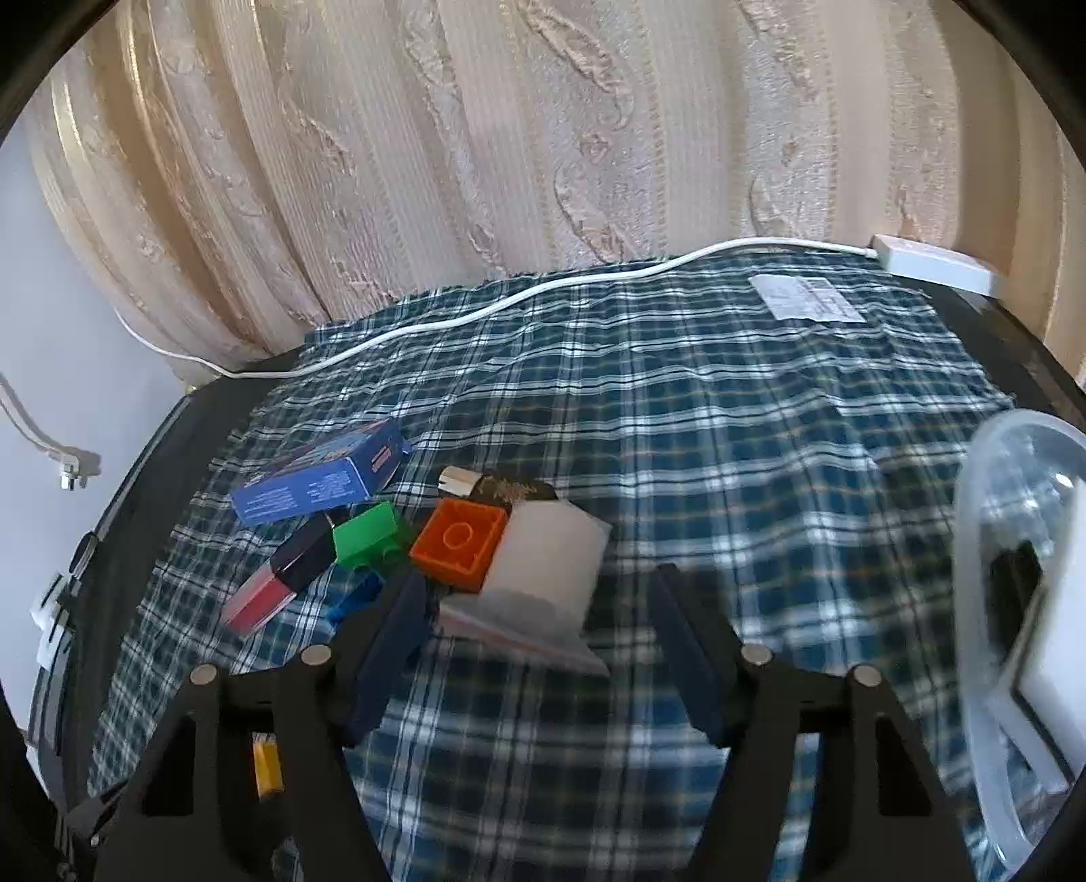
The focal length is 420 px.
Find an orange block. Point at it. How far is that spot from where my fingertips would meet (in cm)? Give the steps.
Where the fingertips would meet: at (538, 579), depth ~ 12.9 cm
Orange block: at (454, 546), depth ~ 16.3 cm
Forward = object depth - fingertip depth = 16.3 - 12.9 = 3.4 cm
Right of the fingertips ~ -3.4 cm
Down from the fingertips ~ -0.3 cm
Straight-line distance = sqrt(forward**2 + right**2 + down**2) = sqrt(3.4**2 + (-3.4)**2 + (-0.3)**2) = 4.8 cm
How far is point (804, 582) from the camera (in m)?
0.126
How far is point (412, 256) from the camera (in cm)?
37.3
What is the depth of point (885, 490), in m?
0.141
